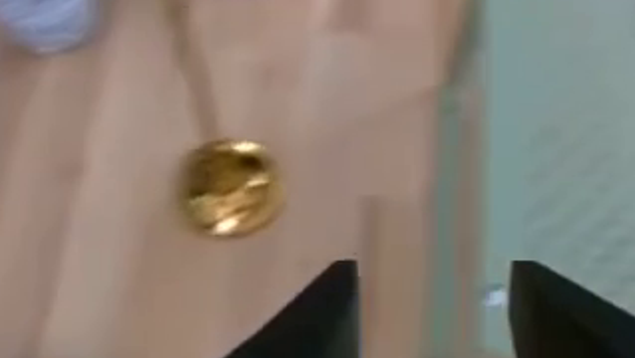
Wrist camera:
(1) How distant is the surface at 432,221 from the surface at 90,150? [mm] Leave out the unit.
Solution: 226
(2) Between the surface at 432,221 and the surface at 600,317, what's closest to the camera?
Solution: surface at 600,317
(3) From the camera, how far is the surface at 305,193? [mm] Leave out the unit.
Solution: 423
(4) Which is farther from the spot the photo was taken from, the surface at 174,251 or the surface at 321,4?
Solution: surface at 321,4
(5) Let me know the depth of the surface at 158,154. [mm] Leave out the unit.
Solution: 436
